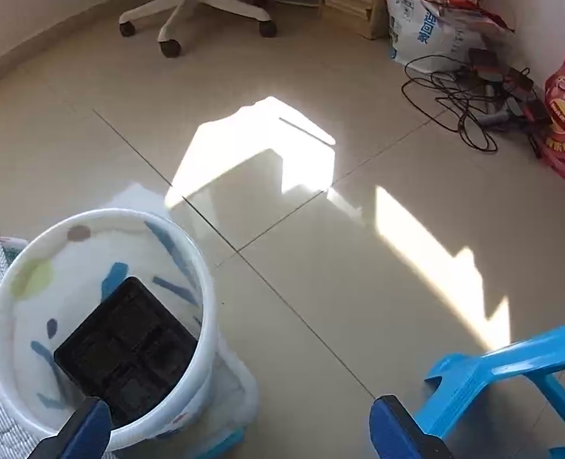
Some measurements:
The spot at pixel [362, 296] vs the spot at pixel [18, 427], which is nearer the lens?
The spot at pixel [18, 427].
From the camera, how far is the spot at pixel [234, 113]?
81.9 cm.
Which is more close to camera, the spot at pixel [286, 258] or the spot at pixel [337, 155]?
The spot at pixel [286, 258].
I'd like the distance from the camera to the spot at pixel [449, 326].
54.9 cm.
